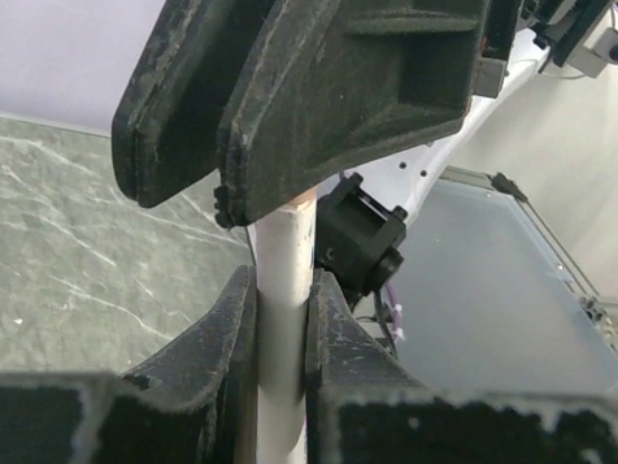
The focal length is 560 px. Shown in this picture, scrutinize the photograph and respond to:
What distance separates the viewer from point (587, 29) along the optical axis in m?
0.443

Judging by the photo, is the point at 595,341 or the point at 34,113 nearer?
the point at 34,113

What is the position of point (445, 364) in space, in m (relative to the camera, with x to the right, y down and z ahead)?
(0.145, 0.139, 0.594)

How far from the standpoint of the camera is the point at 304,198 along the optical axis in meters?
0.108

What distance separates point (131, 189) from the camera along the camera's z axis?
0.263 ft

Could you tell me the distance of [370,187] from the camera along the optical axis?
1.517ft

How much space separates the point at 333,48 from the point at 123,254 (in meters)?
0.469

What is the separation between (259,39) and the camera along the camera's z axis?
76mm

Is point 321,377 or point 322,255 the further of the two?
point 322,255

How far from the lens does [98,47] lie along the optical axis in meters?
0.613

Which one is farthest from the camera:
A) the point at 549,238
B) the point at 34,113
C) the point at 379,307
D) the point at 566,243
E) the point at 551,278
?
the point at 566,243

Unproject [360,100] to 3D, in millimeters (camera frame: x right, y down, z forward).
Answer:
(9, -24, 101)

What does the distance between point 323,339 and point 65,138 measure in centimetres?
58.3

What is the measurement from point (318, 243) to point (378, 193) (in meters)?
0.065

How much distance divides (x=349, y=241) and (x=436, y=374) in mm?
207

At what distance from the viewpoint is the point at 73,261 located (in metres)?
0.487

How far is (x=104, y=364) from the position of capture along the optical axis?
0.432 meters

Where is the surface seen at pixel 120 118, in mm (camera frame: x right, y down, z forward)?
(-26, -16, 77)

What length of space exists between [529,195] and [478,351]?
74.4 cm

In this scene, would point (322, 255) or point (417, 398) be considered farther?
point (322, 255)

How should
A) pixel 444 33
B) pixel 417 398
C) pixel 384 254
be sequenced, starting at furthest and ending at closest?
pixel 384 254 > pixel 444 33 > pixel 417 398

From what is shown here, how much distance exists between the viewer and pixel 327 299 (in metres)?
0.114

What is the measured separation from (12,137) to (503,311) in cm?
60.0
